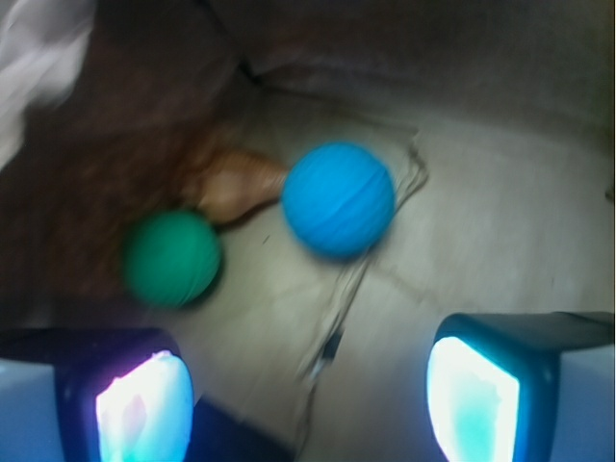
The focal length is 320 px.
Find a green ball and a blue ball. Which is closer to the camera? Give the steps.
Green ball: pixel (172, 257), depth ≈ 12.4 cm
Blue ball: pixel (338, 200), depth ≈ 10.3 cm
Comparison: 10.3 < 12.4
Closer to the camera: blue ball
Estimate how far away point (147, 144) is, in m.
0.134
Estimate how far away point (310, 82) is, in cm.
15.1
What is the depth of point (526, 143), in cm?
11.9
